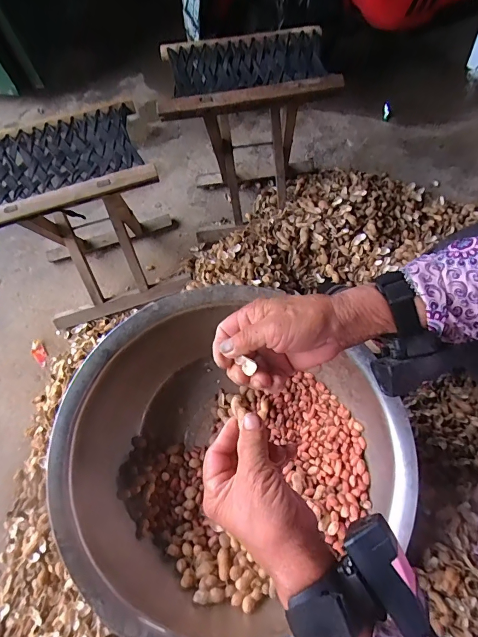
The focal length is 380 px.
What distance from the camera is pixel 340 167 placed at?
0.966m

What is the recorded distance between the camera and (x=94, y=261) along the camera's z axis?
0.925m

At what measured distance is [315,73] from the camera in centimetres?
70.2

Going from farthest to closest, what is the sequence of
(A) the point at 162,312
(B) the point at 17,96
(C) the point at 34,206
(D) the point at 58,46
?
(D) the point at 58,46 → (B) the point at 17,96 → (C) the point at 34,206 → (A) the point at 162,312

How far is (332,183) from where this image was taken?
87.4 cm

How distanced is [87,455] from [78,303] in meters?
0.409

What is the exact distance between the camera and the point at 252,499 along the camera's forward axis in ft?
0.904

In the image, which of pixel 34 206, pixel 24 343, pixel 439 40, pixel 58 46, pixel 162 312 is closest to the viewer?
pixel 162 312

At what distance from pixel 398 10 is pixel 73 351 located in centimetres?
101.0

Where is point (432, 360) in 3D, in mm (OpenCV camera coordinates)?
(157, 34, 311)

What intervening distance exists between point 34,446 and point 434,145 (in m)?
1.111

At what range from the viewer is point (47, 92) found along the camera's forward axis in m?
1.210

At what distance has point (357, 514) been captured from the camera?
1.684 ft

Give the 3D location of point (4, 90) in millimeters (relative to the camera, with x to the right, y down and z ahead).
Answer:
(-720, -702, 1173)

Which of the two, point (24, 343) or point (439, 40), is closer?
point (24, 343)

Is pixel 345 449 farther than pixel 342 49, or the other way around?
pixel 342 49

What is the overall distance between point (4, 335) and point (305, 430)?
69.9cm

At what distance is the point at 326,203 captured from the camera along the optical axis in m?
0.829

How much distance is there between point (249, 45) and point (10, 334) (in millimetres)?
779

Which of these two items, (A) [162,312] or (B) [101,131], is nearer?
(A) [162,312]

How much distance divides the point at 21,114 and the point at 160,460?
1.179 metres

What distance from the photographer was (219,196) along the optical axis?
99.6 centimetres

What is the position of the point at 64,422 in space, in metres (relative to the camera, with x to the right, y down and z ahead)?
(-0.227, 0.135, 0.497)
